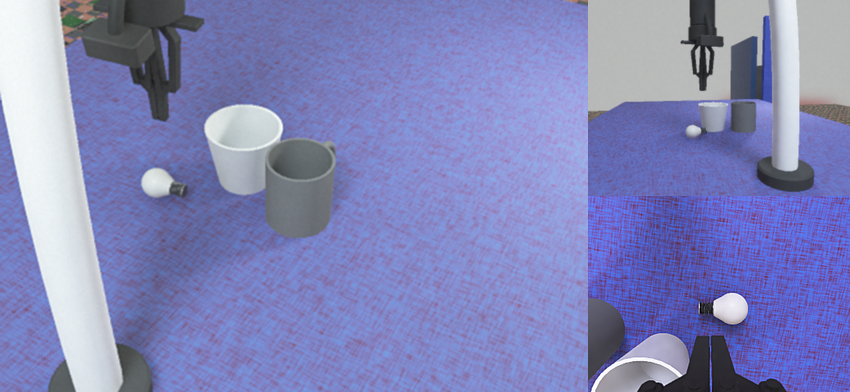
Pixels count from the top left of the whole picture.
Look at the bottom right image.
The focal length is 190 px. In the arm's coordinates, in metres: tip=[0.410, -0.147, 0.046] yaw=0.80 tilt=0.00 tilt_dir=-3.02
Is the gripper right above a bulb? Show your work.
Bulb: at (726, 308)
Going straight down, the gripper lands at: (709, 293)
Offset right in the image ≈ 0.018 m
Offset up in the image ≈ -0.009 m
Image right, in the arm's axes = (cos(yaw), sin(yaw)) = (cos(0.80), sin(0.80)) = (0.697, 0.717)
Image up, in the arm's axes = (-sin(yaw), cos(yaw)) = (-0.717, 0.697)
Move = offset right × image right + offset up × image up = 0.018 × (0.697, 0.717) + (-0.009) × (-0.717, 0.697) = (0.019, 0.007) m
Goal = tip + move = (0.410, -0.147) + (0.019, 0.007) = (0.429, -0.140) m
Length of the move = √(0.019² + 0.007²) = 0.02025 m
Lined up (within 0.02 m)? 0.02025 ≥ 0.02, so no
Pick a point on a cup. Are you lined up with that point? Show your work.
Cup: at (630, 378)
Going straight down, the gripper lands at: (709, 293)
Offset right in the image ≈ -0.091 m
Offset up in the image ≈ -0.091 m
Image right, in the arm's axes = (cos(yaw), sin(yaw)) = (cos(0.80), sin(0.80)) = (0.697, 0.717)
Image up, in the arm's axes = (-sin(yaw), cos(yaw)) = (-0.717, 0.697)
Move = offset right × image right + offset up × image up = -0.091 × (0.697, 0.717) + (-0.091) × (-0.717, 0.697) = (0.002, -0.129) m
Goal = tip + move = (0.410, -0.147) + (0.002, -0.129) = (0.412, -0.276) m
Length of the move = √(0.002² + (-0.129)²) = 0.129 m
Lined up (within 0.02 m)? 0.129 ≥ 0.02, so no
